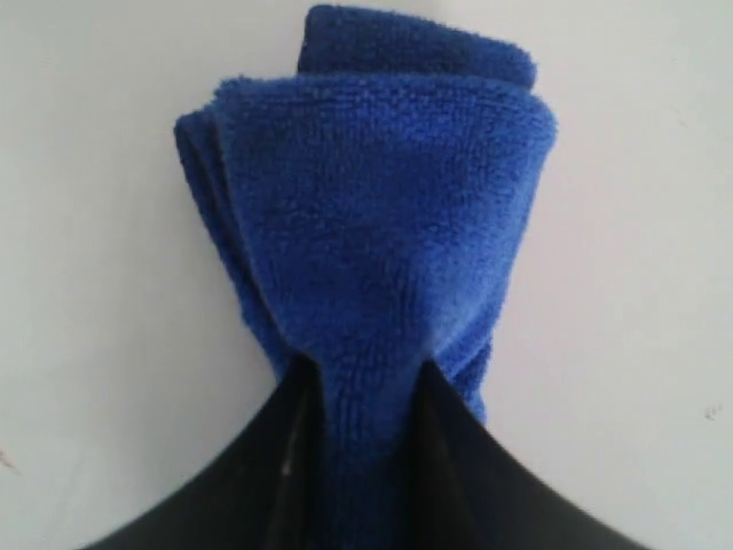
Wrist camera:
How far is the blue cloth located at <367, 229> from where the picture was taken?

10.0 cm.

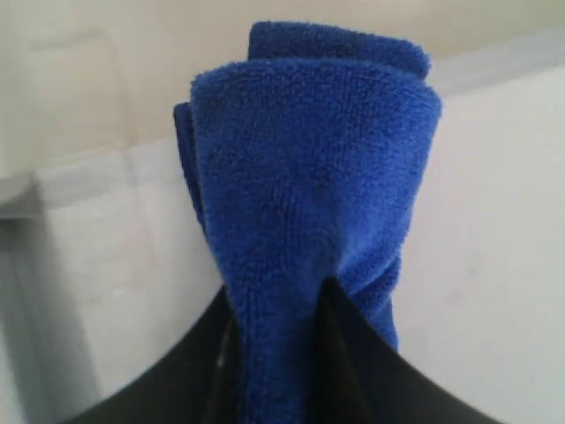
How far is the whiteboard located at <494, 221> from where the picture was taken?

15.4 cm.

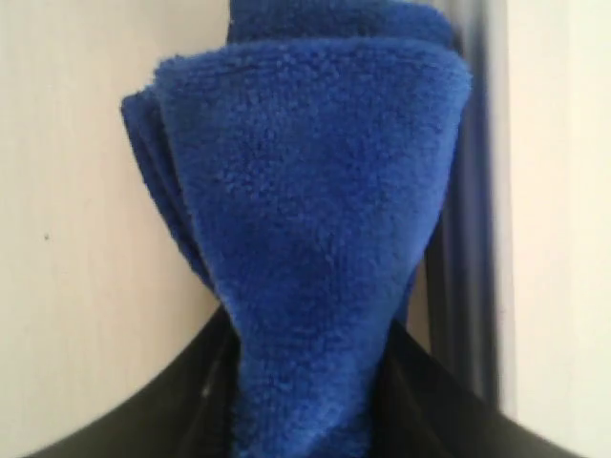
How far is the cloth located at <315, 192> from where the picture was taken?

7.5 cm.

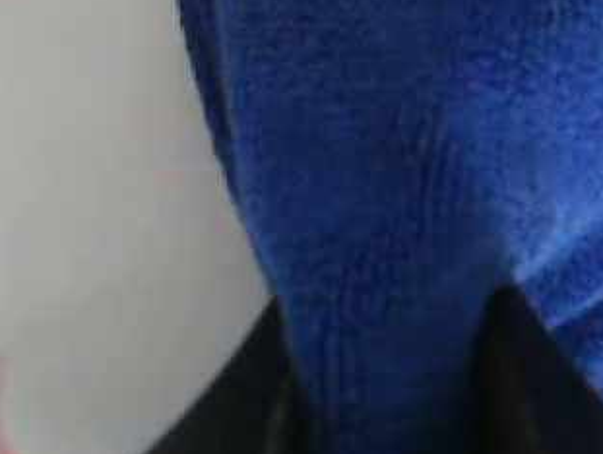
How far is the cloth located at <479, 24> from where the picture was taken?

9.8 cm.

